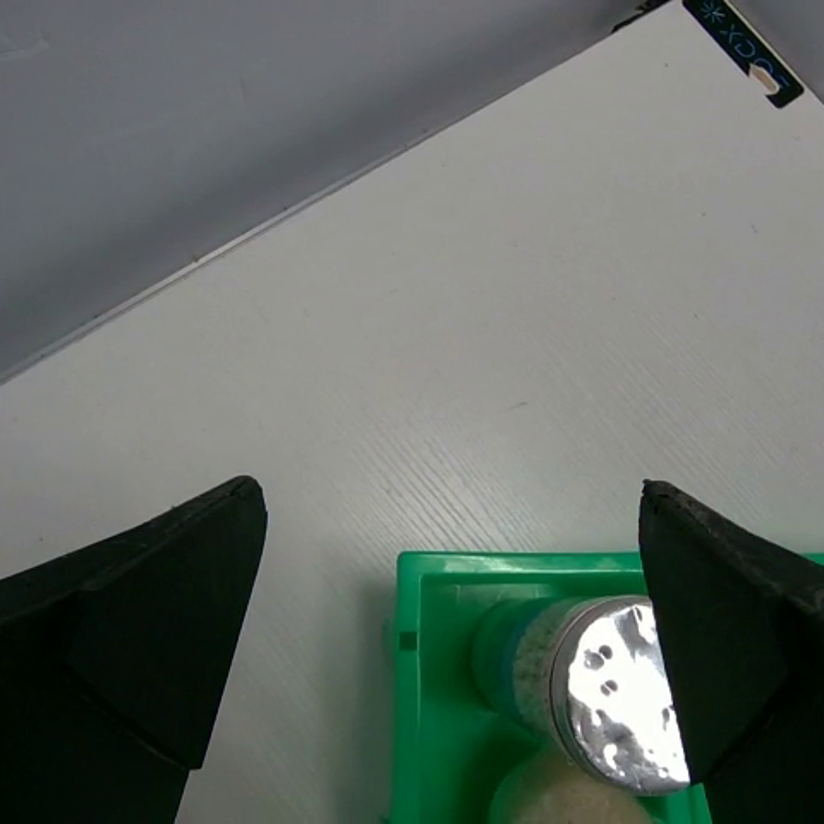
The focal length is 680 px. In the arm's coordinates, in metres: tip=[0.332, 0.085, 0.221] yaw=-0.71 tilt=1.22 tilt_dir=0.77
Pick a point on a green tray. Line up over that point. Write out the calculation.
Green tray: at (457, 747)
Spot straight below the gripper: (362, 576)
Offset right in the image: about 0.051 m
Offset up in the image: about -0.082 m
Image right, in the arm's axes = (cos(yaw), sin(yaw)) = (cos(-0.71), sin(-0.71)) = (0.758, -0.652)
Image up, in the arm's axes = (-sin(yaw), cos(yaw)) = (0.652, 0.758)
Move = offset right * image right + offset up * image up = 0.051 * (0.758, -0.652) + (-0.082) * (0.652, 0.758) = (-0.015, -0.095) m
New position = tip + move = (0.332, 0.085) + (-0.015, -0.095) = (0.317, -0.010) m
Length of the move = sqrt((-0.015)^2 + (-0.095)^2) = 0.096 m
Already lined up (within 0.02 m)? 0.096 >= 0.02, so no
